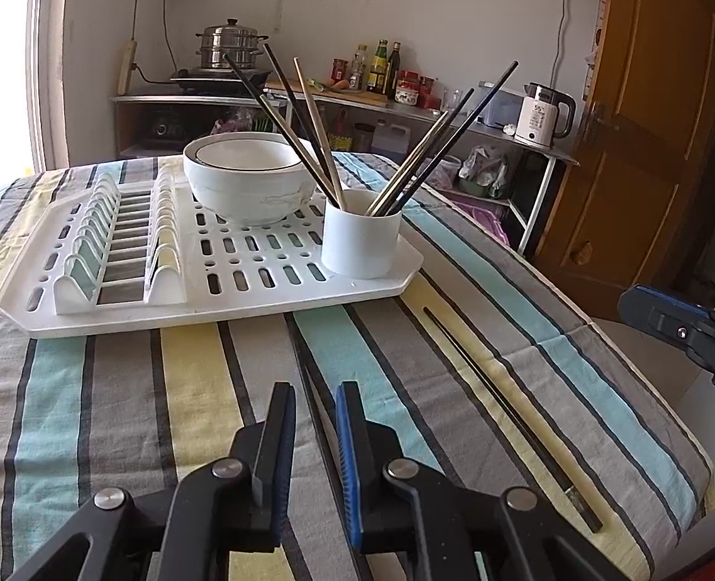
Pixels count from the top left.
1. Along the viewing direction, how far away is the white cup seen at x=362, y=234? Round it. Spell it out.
Thirty-two centimetres
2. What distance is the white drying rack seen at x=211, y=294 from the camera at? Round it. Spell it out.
Twenty-nine centimetres
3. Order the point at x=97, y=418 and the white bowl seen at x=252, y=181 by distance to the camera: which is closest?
The point at x=97, y=418
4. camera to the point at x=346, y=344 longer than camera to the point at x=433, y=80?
No
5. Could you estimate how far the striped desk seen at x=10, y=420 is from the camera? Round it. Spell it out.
Sixteen centimetres
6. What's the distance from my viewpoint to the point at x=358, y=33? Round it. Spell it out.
One hundred forty-five centimetres
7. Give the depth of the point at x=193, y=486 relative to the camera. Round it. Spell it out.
Seven centimetres
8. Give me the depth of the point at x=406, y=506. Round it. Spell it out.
Seven centimetres
